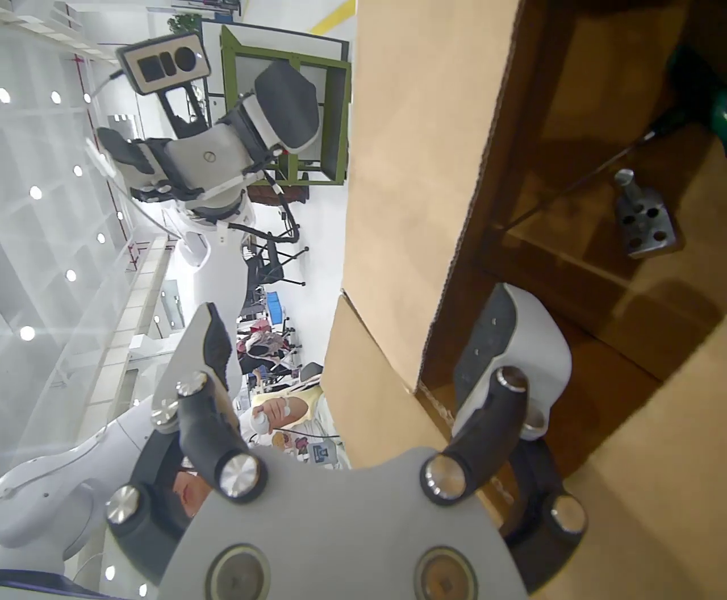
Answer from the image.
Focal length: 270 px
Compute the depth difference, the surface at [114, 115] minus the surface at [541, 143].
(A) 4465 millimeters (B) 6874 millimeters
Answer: (A) 4465 millimeters
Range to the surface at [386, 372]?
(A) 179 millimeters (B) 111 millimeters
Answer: (A) 179 millimeters
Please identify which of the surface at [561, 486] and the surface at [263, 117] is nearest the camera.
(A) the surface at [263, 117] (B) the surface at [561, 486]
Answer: (B) the surface at [561, 486]
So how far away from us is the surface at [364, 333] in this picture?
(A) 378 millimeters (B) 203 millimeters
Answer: (B) 203 millimeters
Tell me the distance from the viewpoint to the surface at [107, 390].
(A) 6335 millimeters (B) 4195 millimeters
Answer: (B) 4195 millimeters
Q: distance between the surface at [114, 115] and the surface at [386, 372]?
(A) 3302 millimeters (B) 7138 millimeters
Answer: (B) 7138 millimeters
